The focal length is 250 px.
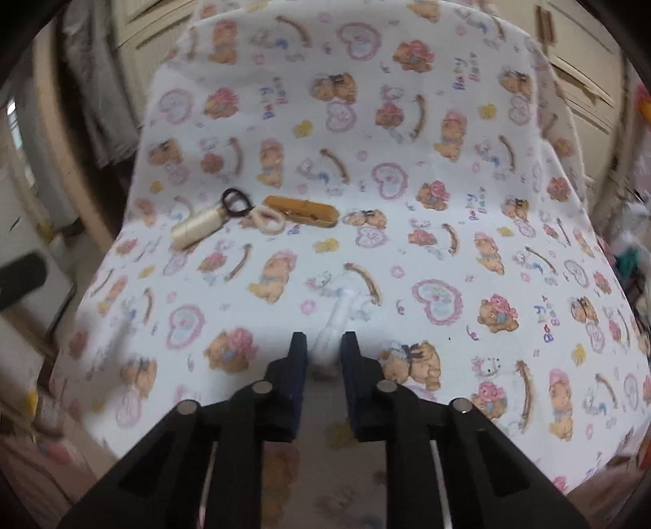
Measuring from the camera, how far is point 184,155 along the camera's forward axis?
0.194 meters

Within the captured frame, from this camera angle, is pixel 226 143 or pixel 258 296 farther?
pixel 226 143

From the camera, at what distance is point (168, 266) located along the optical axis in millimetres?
189

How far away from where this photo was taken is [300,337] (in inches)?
4.44

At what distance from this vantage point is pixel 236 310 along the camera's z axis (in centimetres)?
15.1

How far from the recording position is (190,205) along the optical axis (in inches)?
9.46

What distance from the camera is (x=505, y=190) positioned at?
0.193 meters

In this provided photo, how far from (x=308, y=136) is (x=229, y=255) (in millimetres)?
122

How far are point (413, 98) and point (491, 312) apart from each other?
17.2cm

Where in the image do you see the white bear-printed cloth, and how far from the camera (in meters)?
(447, 203), 0.211 meters

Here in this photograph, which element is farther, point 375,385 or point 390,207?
point 390,207

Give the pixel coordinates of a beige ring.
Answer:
(268,220)

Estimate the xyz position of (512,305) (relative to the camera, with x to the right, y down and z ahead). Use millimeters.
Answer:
(126, 26, 132)

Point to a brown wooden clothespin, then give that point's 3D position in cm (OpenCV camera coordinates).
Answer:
(301, 209), at (-2.0, -4.5, 20.1)

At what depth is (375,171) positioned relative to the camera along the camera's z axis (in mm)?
210

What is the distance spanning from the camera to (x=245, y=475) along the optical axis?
0.131 feet

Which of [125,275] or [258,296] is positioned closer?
[258,296]

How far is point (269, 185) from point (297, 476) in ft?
0.750

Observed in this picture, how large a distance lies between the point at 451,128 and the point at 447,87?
0.126 ft

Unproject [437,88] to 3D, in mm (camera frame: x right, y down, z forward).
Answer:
(91, -145, 151)
